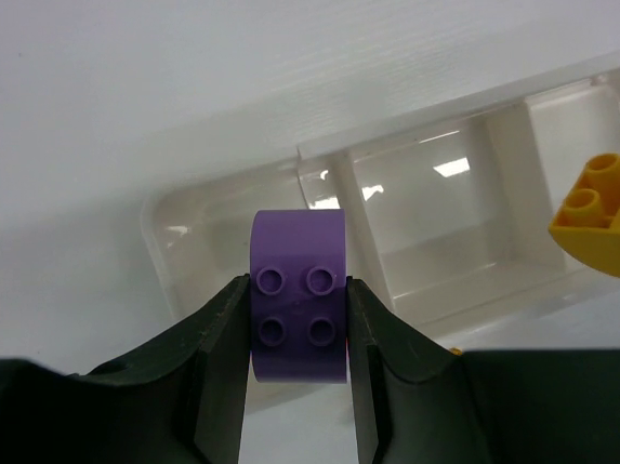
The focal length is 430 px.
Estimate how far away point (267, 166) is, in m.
0.22
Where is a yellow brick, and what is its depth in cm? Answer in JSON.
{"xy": [614, 217], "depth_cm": 11.2}
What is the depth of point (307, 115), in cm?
22.4
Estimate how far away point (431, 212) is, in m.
0.23
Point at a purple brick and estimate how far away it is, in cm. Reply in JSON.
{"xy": [299, 309], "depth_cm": 13.5}
